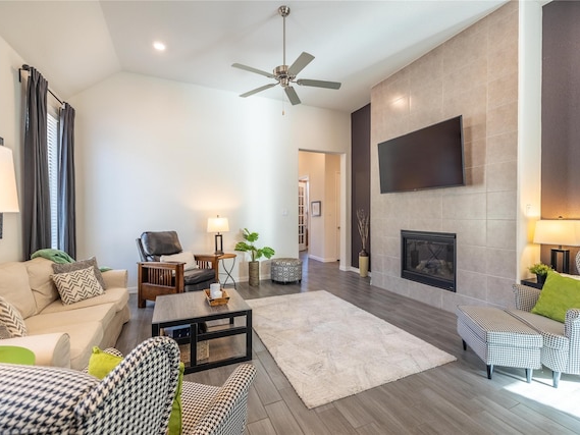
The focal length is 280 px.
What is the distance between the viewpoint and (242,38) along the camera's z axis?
11.6 ft

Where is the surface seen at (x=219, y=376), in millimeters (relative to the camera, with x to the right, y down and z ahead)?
(-541, 1233, 2225)

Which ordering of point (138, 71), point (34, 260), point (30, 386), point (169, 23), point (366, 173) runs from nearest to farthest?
point (30, 386), point (34, 260), point (169, 23), point (138, 71), point (366, 173)

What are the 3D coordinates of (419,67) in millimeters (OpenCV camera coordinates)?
(1833, -2114, 3963)

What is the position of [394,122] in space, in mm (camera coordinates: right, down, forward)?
(1639, -1472, 4376)

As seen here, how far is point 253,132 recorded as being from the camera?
5.29 meters

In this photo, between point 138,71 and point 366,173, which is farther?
point 366,173

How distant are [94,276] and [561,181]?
4.78 meters

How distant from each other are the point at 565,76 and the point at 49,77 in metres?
5.62

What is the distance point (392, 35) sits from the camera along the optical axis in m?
3.40

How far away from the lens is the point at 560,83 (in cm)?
279

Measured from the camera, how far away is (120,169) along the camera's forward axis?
444 centimetres

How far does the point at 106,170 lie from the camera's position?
438 centimetres

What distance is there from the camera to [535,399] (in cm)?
183

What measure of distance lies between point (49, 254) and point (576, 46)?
551 cm

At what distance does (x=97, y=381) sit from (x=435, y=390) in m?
2.18

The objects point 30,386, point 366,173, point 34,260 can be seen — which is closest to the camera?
point 30,386

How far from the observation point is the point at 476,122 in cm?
324

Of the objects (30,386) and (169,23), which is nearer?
(30,386)

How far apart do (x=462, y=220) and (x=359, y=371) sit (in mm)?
2295

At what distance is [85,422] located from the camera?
489 mm

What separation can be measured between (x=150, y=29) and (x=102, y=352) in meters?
3.74

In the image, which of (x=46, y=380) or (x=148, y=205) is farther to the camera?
(x=148, y=205)
